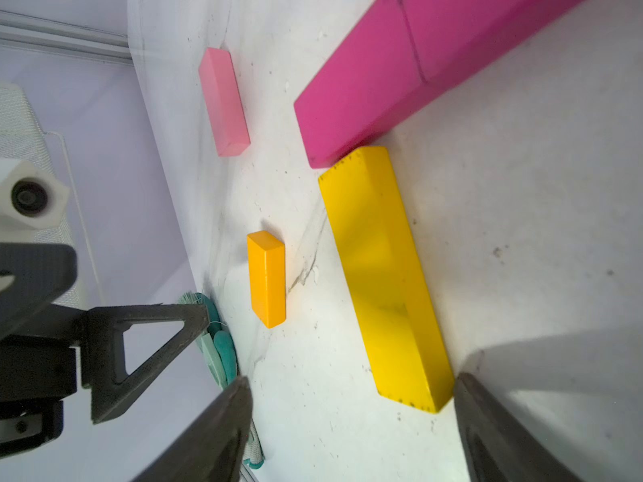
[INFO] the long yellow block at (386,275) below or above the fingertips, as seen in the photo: Above.
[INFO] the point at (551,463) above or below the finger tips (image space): Below.
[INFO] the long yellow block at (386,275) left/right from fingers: Right: 13 millimeters.
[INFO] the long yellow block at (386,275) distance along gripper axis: 21 millimeters.
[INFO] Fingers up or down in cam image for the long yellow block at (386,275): Up.
